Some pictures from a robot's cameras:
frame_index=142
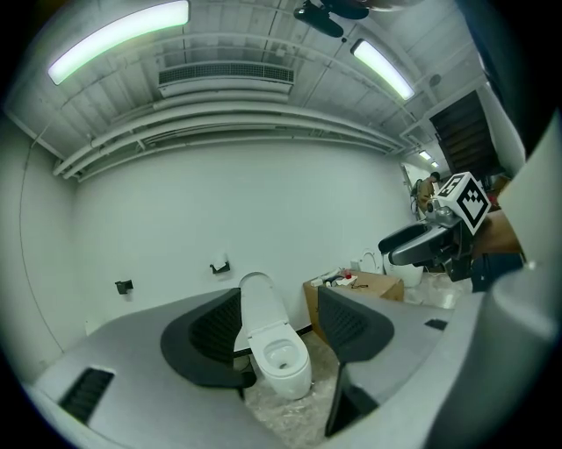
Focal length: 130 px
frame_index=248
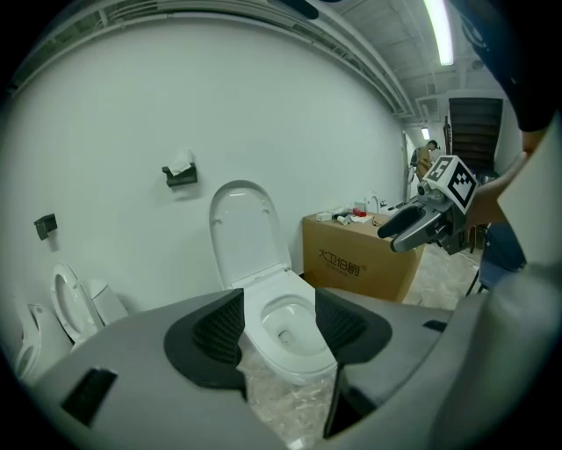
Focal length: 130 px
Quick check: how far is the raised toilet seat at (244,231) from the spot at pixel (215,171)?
0.42m
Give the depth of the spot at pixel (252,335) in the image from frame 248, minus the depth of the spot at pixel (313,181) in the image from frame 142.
-1.34m
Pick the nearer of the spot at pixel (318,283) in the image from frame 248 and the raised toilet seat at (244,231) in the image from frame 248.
the raised toilet seat at (244,231) in the image from frame 248
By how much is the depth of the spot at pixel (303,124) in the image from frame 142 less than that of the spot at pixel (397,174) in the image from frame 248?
0.83m
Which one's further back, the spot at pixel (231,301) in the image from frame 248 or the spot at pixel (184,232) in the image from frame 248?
the spot at pixel (184,232) in the image from frame 248
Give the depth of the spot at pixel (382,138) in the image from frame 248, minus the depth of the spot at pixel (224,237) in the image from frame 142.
0.41m
